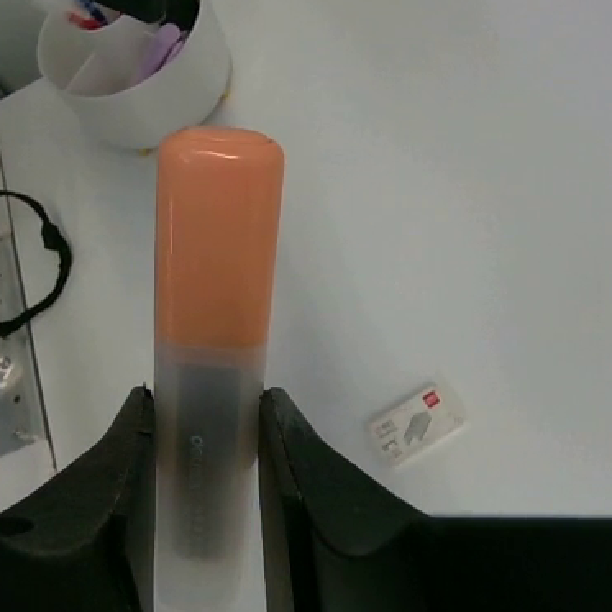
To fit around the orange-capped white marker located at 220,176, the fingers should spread 2.2 cm.
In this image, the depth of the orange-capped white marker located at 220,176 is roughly 11.7 cm.
